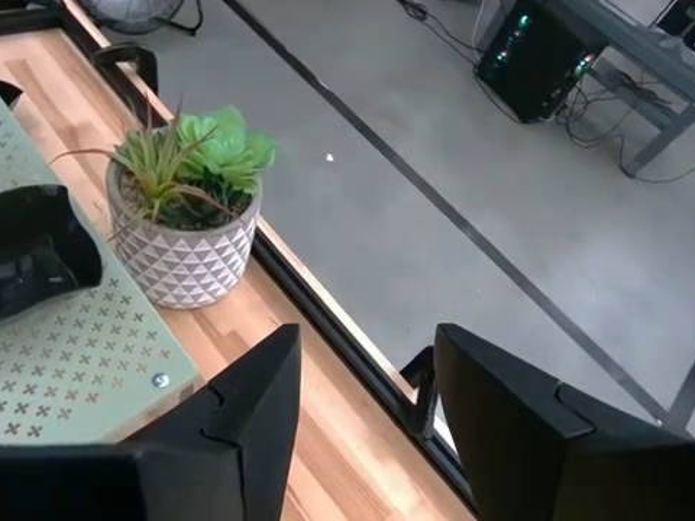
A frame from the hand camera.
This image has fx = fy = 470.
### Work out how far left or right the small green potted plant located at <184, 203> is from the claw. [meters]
0.126 to the left

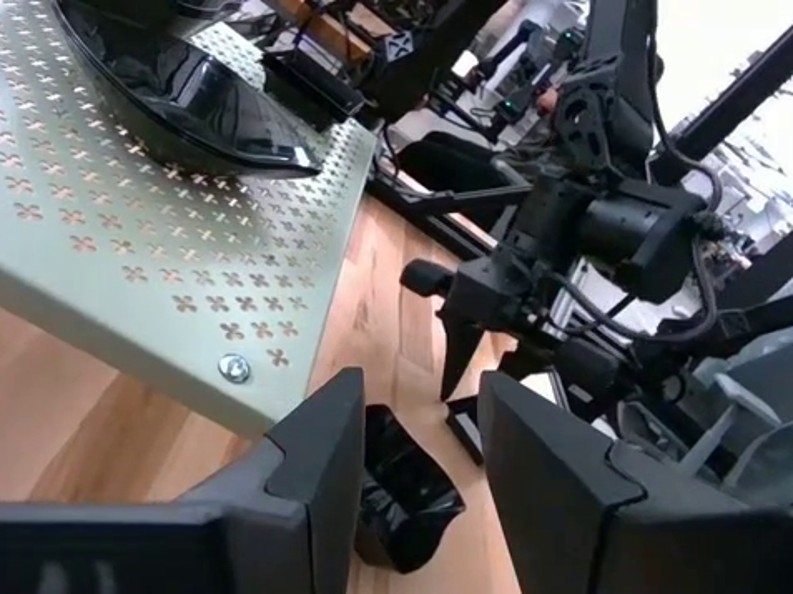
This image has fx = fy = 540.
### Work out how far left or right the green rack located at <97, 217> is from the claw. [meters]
0.098 to the left

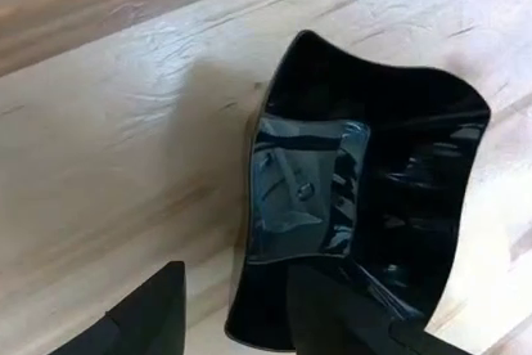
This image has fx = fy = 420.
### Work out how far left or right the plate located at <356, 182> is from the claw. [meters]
0.044 to the right

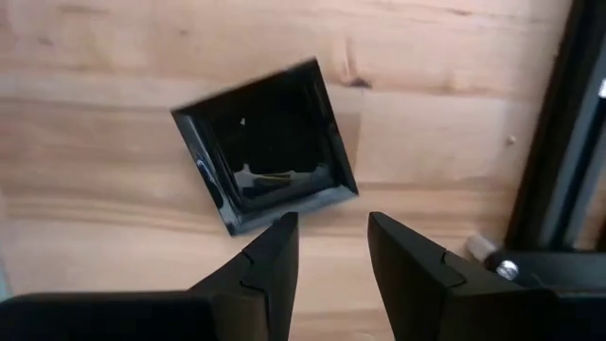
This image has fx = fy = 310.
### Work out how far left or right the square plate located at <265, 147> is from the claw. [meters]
0.031 to the left

